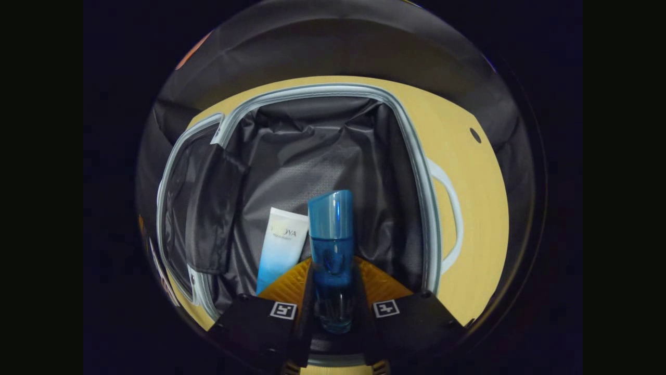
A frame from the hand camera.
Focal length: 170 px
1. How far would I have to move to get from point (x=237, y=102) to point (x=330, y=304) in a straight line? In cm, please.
Around 50.4 cm.
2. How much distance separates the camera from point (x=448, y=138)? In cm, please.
Around 27.5 cm.
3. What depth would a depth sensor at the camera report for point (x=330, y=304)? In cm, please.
Around 11.0 cm.
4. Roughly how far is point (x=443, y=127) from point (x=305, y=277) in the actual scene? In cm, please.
Around 40.5 cm.
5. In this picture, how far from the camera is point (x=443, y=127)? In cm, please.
Around 28.4 cm.
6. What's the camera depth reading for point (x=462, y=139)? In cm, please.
Around 27.6 cm.
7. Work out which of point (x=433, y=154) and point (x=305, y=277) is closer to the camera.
Point (x=305, y=277).
